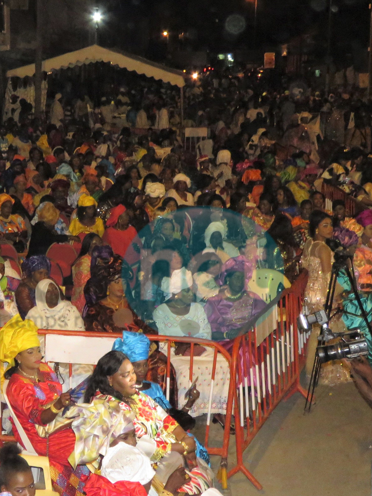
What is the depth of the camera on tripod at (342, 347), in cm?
562.5
